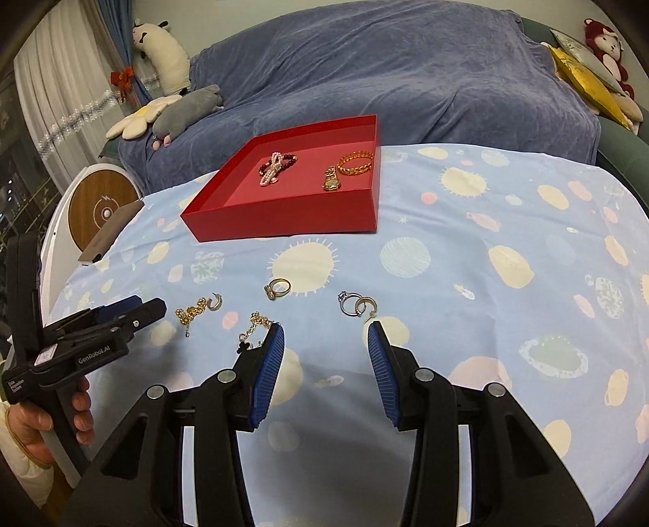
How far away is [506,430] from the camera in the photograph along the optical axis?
0.146ft

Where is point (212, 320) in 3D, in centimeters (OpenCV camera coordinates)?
(-10.7, 5.5, 21.8)

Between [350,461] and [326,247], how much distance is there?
0.618 ft

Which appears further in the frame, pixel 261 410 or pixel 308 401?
pixel 308 401

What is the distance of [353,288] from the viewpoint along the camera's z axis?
0.209 m

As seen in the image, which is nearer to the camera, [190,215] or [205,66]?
[190,215]

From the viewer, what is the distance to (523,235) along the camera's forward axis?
0.194 metres

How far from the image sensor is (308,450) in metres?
0.129

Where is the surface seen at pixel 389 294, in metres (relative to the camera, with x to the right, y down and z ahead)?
(0.052, 0.025, 0.196)

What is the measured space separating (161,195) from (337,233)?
1.549 ft

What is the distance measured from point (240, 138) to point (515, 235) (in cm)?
91.5

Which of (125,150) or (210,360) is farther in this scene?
(125,150)

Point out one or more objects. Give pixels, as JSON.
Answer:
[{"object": "paired rings", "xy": [357, 304]}]

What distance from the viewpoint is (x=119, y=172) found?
876mm

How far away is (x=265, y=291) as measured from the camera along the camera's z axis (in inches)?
8.95

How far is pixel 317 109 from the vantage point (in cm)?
71.6

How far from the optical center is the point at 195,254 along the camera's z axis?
0.295 m

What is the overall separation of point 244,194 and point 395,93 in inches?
24.80
